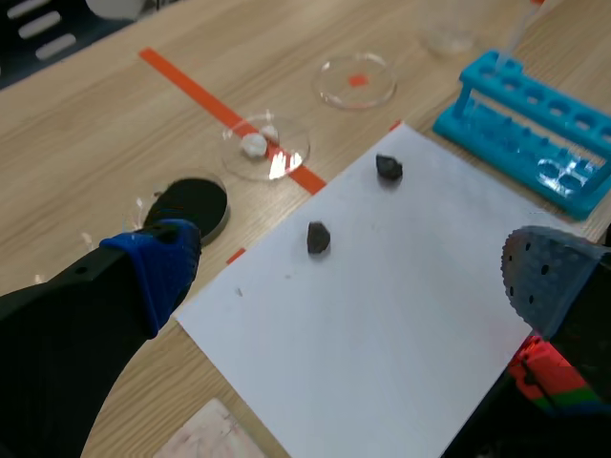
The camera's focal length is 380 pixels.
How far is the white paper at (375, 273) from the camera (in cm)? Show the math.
Real size ≈ 21.2 cm
Edges: (312, 198), (481, 398)
Size in pixels = sqrt((481 - 312)^2 + (398 - 198)^2) = 262 px
Distance = focal length * real size / size in pixels = 380 * 21.2 / 262 = 30.7 cm
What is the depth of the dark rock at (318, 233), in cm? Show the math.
Real size ≈ 2.7 cm
Edges: (318, 221), (318, 253)
Size in pixels = 253 - 221 = 32 px
Distance = focal length * real size / size in pixels = 380 * 2.7 / 32 = 32.1 cm
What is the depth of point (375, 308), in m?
0.300
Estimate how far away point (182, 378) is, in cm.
27.7
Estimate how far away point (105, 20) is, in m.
0.966
